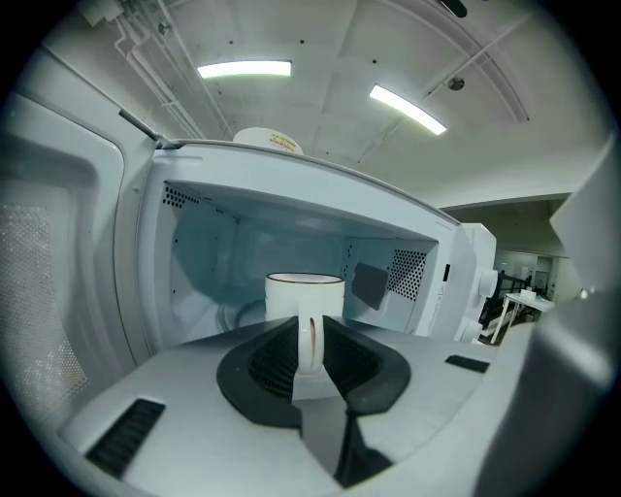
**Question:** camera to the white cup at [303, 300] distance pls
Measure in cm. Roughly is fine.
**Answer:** 11

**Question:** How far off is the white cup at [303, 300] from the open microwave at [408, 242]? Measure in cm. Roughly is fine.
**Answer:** 17

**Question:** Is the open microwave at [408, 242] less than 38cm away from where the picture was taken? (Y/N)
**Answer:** Y.

